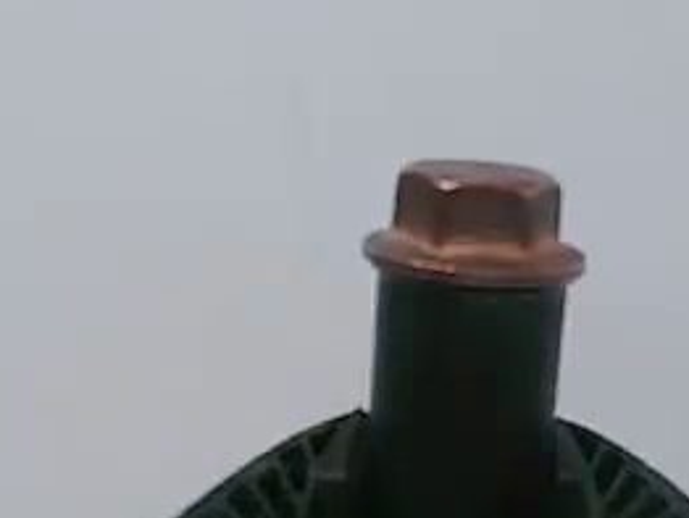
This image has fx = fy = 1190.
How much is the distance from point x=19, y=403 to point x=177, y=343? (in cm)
6.6 cm.
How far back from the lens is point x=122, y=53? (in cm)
43.1 cm.
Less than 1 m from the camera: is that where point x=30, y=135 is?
Yep.
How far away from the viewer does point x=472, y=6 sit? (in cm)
39.2 cm.
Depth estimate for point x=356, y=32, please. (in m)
0.405 m.
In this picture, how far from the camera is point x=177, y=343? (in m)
0.436 m.
